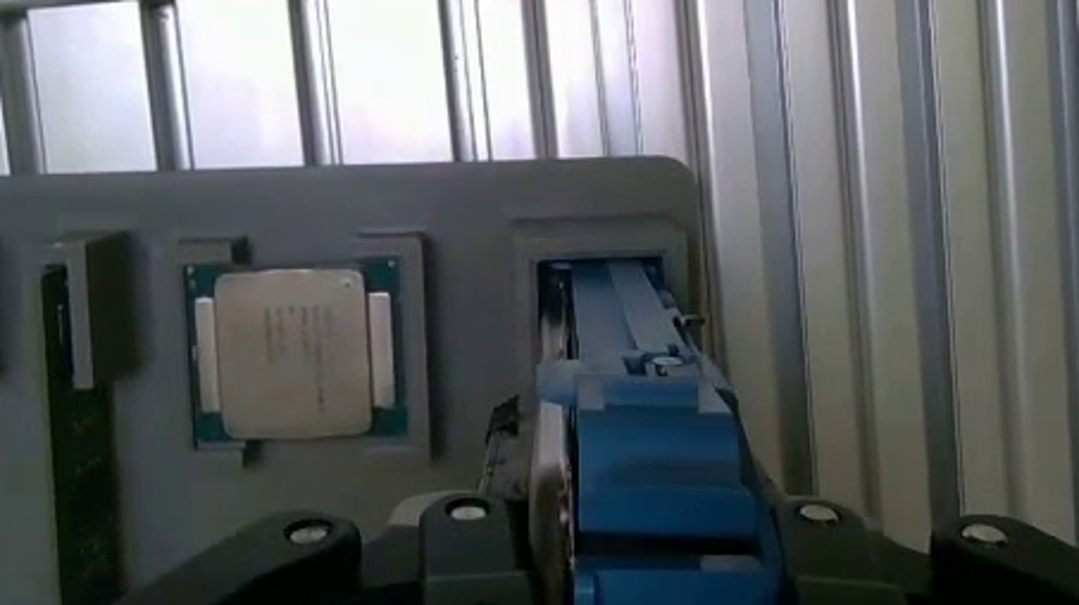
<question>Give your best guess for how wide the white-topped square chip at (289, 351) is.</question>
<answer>around 3.7 cm</answer>
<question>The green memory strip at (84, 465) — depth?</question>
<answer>around 23.1 cm</answer>
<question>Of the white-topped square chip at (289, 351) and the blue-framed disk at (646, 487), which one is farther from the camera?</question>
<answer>the white-topped square chip</answer>
